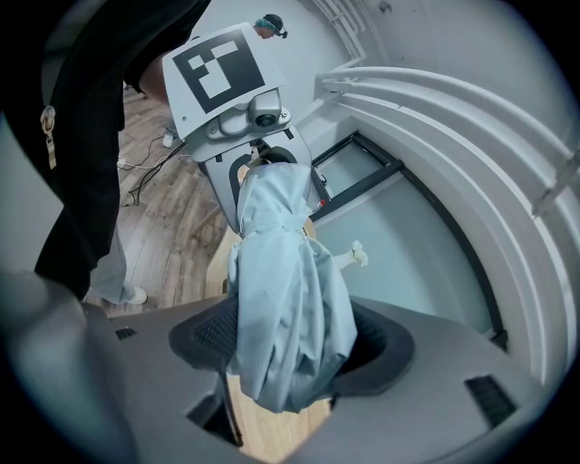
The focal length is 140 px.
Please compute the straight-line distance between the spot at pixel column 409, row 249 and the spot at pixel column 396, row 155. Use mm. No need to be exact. 964mm
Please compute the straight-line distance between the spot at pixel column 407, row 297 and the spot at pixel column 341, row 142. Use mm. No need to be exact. 2020mm
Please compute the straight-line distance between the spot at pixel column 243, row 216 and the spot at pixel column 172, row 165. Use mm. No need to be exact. 1622mm
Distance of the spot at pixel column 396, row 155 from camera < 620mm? Nope
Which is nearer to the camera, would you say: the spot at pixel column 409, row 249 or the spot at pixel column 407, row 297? The spot at pixel column 407, row 297
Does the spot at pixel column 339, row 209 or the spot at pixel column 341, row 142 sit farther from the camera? The spot at pixel column 341, row 142
